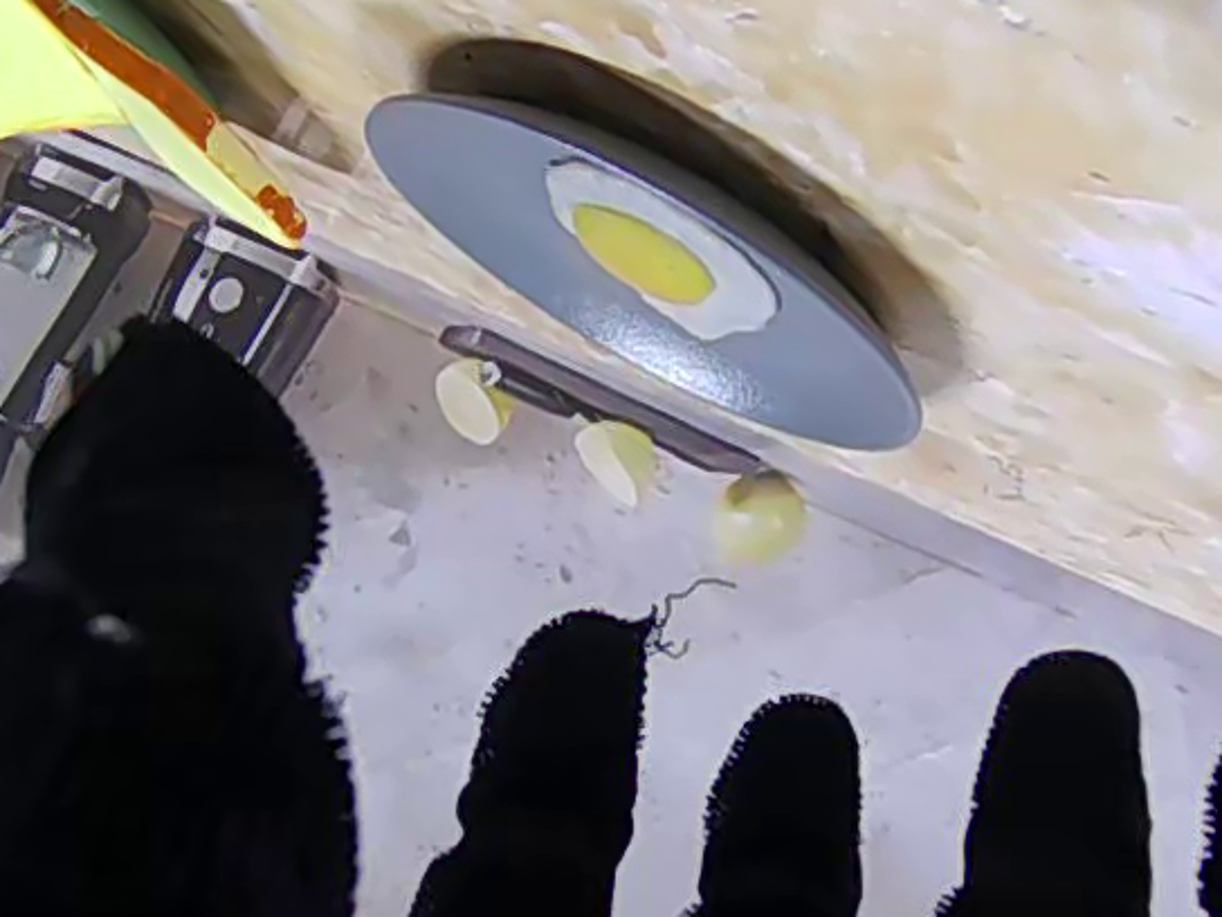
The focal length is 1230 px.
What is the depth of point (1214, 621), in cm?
46.3
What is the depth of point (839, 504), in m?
0.586
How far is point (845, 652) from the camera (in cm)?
58.0
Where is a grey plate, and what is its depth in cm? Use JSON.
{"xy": [776, 385], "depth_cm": 40.3}
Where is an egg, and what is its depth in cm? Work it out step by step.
Location: (645, 239)
Edge pixels: (551, 169), (761, 327)
Span in the image = √((761 - 551)² + (327 - 169)²) = 263 px
Real span ≈ 7.8 cm
Depth = focal length × real span / span in the image = 1230 × 7.8 / 263 = 36.5 cm
